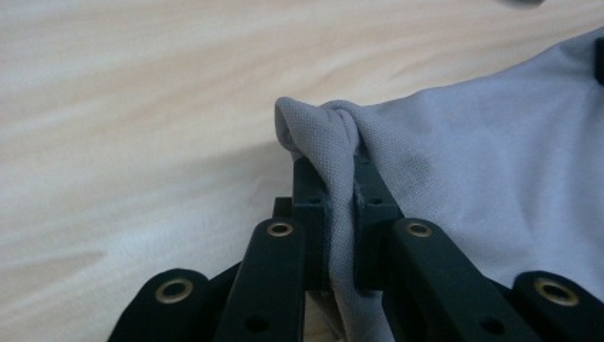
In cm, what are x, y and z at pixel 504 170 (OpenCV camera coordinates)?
(9.2, 0.0, 14.0)

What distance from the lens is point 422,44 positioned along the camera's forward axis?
0.678 feet

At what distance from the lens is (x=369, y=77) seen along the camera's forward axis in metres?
0.188

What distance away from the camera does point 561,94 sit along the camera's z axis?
16.7cm

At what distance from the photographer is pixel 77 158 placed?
0.148 meters

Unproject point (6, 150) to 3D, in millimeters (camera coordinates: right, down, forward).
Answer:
(-142, -10, 147)

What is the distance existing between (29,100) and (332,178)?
0.570ft

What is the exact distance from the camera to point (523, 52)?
0.212 meters

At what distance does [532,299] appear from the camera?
0.053m

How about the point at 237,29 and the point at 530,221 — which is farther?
the point at 237,29

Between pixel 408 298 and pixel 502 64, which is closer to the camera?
pixel 408 298

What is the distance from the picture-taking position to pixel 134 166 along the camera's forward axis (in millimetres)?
148

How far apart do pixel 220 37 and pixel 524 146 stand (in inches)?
7.15

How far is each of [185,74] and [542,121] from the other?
195 mm

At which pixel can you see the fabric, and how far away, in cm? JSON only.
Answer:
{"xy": [339, 207], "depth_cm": 8.5}

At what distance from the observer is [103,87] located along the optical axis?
169mm

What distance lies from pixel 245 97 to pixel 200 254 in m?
0.088

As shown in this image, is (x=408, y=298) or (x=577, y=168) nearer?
(x=408, y=298)
